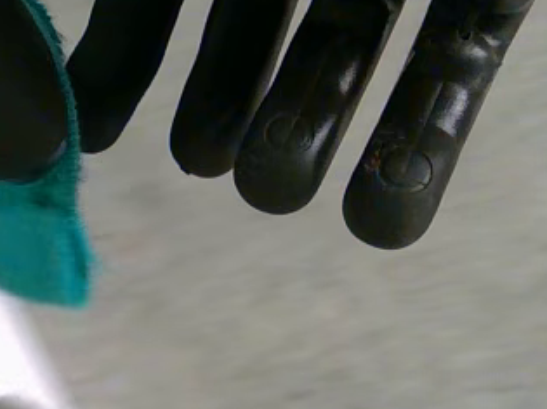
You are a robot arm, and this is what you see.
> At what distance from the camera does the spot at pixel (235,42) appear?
13.2 cm
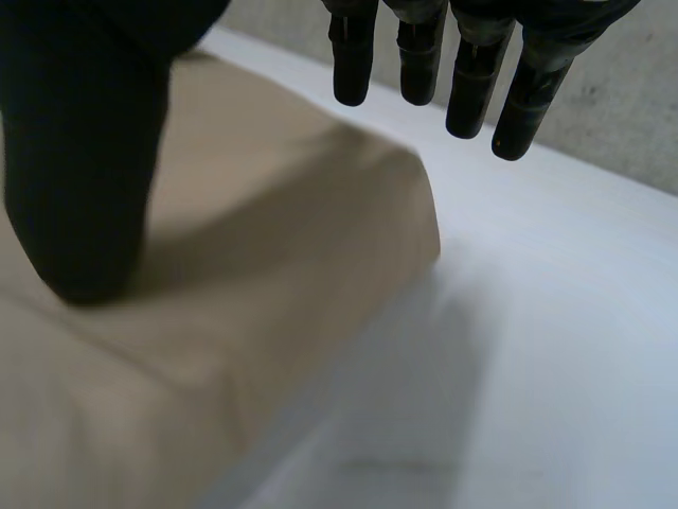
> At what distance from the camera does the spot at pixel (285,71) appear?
57.2 cm
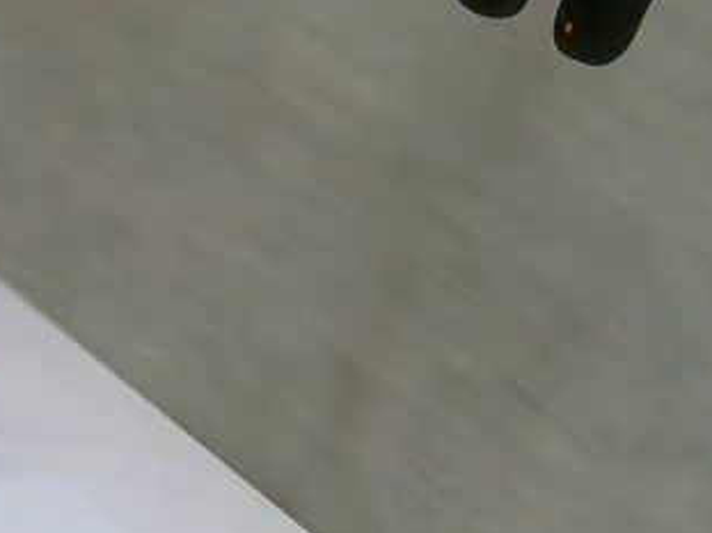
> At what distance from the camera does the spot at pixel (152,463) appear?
59.8 cm
